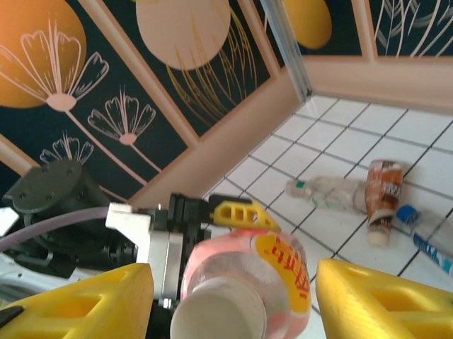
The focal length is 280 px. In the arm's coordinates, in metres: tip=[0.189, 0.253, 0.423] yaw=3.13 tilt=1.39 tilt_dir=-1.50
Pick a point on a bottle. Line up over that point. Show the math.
Bottle: pixel (245, 284)
Where the gripper would land: (242, 286)
Offset right in the image ≈ 0.000 m
Offset up in the image ≈ 0.004 m
Image right, in the arm's axes = (cos(yaw), sin(yaw)) = (cos(3.13), sin(3.13)) = (-1.000, 0.012)
Image up, in the arm's axes = (-sin(yaw), cos(yaw)) = (-0.012, -1.000)
Move = offset right × image right + offset up × image up = 0.000 × (-1.000, 0.012) + 0.004 × (-0.012, -1.000) = (0.000, -0.004) m
Target = tip + move = (0.189, 0.253) + (0.000, -0.004) = (0.189, 0.249) m
Distance to move = √(0.000² + (-0.004)²) = 0.004 m
Lined up before moving (within 0.02 m)? 0.004 < 0.02, so yes
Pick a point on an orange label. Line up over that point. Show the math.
Orange label: pixel (272, 248)
Where the gripper would land: (242, 286)
Offset right in the image ≈ 0.006 m
Offset up in the image ≈ 0.031 m
Image right, in the arm's axes = (cos(yaw), sin(yaw)) = (cos(3.13), sin(3.13)) = (-1.000, 0.012)
Image up, in the arm's axes = (-sin(yaw), cos(yaw)) = (-0.012, -1.000)
Move = offset right × image right + offset up × image up = 0.006 × (-1.000, 0.012) + 0.031 × (-0.012, -1.000) = (-0.006, -0.031) m
Target = tip + move = (0.189, 0.253) + (-0.006, -0.031) = (0.183, 0.222) m
Distance to move = √((-0.006)² + (-0.031)²) = 0.032 m
Lined up before moving (within 0.02 m)? 0.032 ≥ 0.02, so no
